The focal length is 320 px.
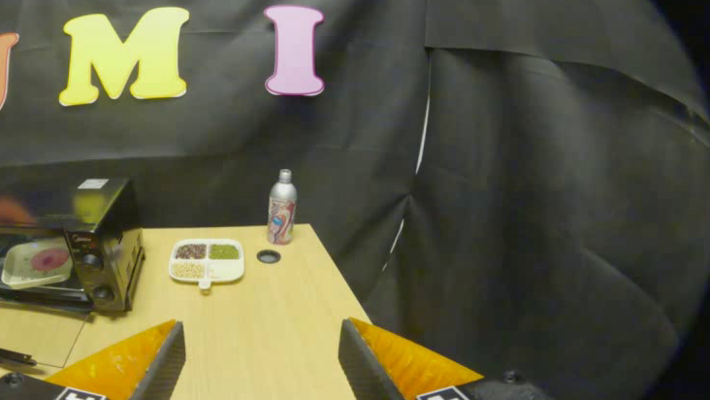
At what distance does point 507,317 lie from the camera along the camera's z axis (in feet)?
2.114

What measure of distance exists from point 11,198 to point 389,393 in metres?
0.668

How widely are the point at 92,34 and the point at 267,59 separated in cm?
47.3

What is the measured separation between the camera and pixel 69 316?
32.3 centimetres

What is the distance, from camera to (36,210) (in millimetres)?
296

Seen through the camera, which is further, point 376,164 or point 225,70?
point 376,164

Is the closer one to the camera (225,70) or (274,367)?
(274,367)

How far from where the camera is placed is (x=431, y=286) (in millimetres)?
892

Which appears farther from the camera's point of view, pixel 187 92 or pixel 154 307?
pixel 187 92

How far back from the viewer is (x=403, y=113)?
88.4cm

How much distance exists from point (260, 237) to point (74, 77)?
0.680m

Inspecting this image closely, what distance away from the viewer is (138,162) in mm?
614

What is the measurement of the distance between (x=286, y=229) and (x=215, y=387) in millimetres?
433

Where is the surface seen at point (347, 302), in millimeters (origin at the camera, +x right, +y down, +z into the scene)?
(-5, 214, 551)

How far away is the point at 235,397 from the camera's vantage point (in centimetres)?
30.6

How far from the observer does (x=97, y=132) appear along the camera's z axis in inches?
21.11

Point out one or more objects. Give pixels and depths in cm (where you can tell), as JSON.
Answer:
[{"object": "white divided dish", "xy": [208, 259], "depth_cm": 57.5}, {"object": "small dark ring", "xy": [268, 256]}, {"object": "upright silver can", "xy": [281, 207], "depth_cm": 65.9}]

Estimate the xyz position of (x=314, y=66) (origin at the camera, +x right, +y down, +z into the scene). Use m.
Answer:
(-0.081, -0.390, 0.731)
